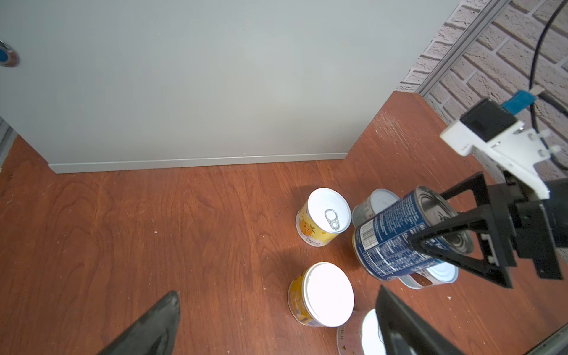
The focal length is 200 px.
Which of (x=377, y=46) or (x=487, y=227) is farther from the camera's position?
(x=377, y=46)

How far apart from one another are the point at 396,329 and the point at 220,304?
0.829 feet

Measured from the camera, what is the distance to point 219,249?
309mm

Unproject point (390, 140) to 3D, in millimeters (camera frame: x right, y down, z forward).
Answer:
(322, -120, 576)

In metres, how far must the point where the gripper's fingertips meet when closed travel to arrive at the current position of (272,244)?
0.24

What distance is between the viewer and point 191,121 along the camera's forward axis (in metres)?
0.29

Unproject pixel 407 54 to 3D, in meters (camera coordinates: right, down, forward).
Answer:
(0.188, -0.179, 0.292)

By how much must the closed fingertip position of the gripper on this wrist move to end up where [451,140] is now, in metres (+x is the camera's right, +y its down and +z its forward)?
(0.175, -0.093, 0.107)

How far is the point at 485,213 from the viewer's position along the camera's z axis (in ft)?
0.56

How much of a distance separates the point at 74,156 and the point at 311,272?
36.7cm

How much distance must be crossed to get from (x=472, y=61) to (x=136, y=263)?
105.4 cm

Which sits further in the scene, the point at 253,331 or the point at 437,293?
the point at 437,293

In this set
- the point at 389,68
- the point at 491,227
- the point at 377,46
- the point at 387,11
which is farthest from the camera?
the point at 389,68

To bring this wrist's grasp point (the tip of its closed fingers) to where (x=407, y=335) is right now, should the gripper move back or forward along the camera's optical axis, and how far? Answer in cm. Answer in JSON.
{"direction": "back", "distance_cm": 2.3}

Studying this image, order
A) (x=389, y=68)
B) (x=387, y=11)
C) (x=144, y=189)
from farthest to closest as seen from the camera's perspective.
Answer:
(x=144, y=189) → (x=389, y=68) → (x=387, y=11)

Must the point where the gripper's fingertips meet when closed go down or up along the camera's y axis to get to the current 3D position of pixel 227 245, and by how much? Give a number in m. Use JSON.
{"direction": "down", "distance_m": 0.037}

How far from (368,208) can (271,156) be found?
0.674 ft

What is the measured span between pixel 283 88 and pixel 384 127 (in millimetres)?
448

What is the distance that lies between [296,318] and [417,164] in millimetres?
502

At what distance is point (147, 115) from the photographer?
26.7cm

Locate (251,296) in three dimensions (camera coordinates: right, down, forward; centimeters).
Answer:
(-4.0, 14.9, 28.7)

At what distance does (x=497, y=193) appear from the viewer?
0.19 meters

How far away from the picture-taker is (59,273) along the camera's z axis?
0.813 feet

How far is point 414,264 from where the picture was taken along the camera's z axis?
0.792 ft

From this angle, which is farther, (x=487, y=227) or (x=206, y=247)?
(x=206, y=247)

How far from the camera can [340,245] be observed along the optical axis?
36.3 cm

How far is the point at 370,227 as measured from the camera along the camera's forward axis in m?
0.28
